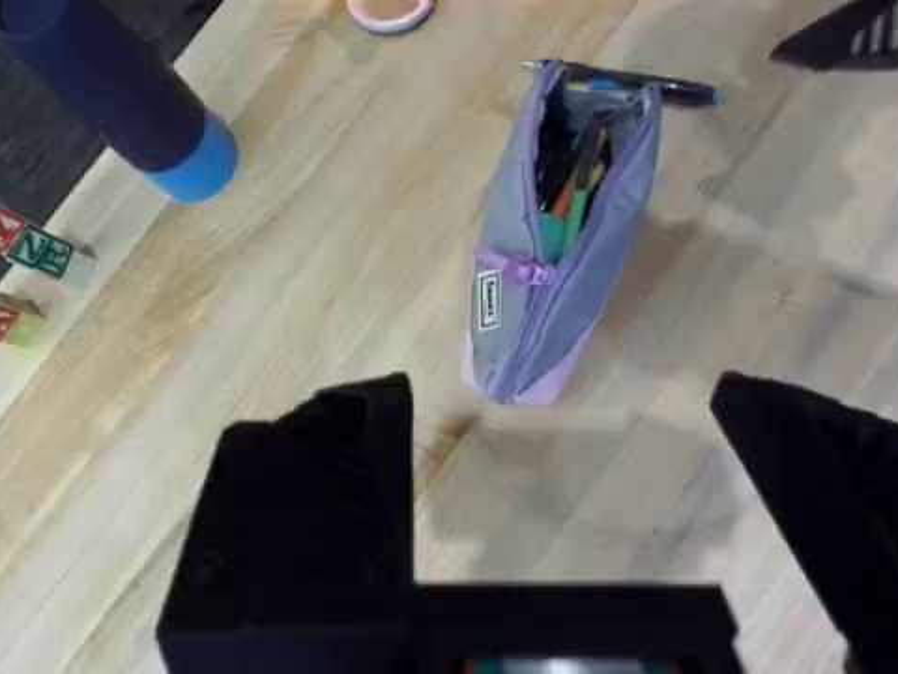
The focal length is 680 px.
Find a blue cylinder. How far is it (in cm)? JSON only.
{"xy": [90, 58], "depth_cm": 41.8}
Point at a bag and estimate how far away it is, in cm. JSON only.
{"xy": [539, 296], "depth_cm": 40.5}
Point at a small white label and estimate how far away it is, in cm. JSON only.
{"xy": [491, 278], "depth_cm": 44.7}
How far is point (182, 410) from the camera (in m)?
0.54
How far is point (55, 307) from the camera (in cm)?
57.9
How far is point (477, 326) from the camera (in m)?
0.46
